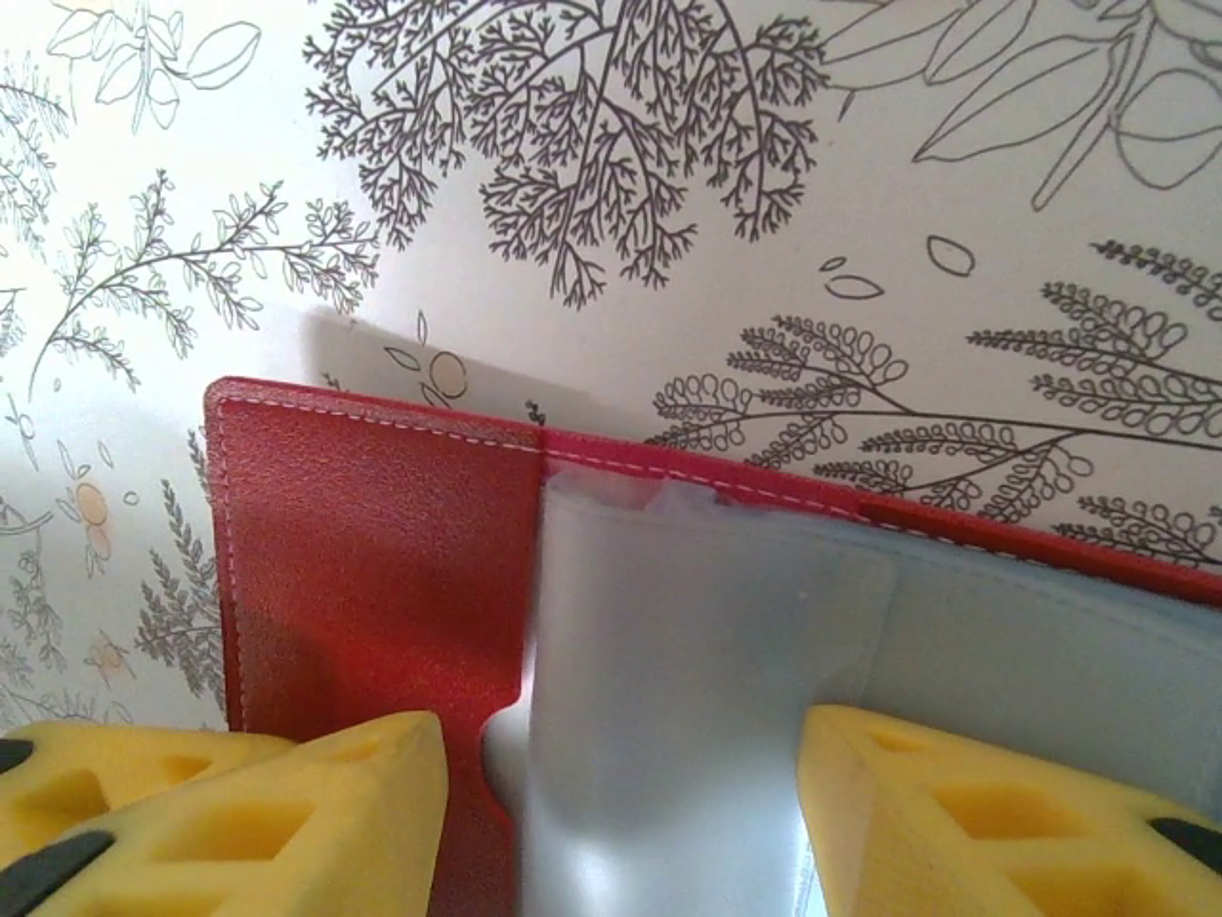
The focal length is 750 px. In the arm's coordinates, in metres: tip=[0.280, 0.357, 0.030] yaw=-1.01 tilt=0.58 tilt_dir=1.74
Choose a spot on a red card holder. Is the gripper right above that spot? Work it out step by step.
Red card holder: pixel (363, 554)
Where the gripper would land: (649, 718)
Offset right in the image ≈ -0.046 m
Offset up in the image ≈ 0.016 m
Image right, in the arm's axes = (cos(yaw), sin(yaw)) = (cos(-1.01), sin(-1.01)) = (0.532, -0.847)
Image up, in the arm's axes = (-sin(yaw), cos(yaw)) = (0.847, 0.532)
Move = offset right × image right + offset up × image up = -0.046 × (0.532, -0.847) + 0.016 × (0.847, 0.532) = (-0.011, 0.047) m
New position = tip + move = (0.280, 0.357) + (-0.011, 0.047) = (0.269, 0.404) m
Length of the move = √((-0.011)² + 0.047²) = 0.048 m
Lined up (within 0.02 m)? 0.048 ≥ 0.02, so no
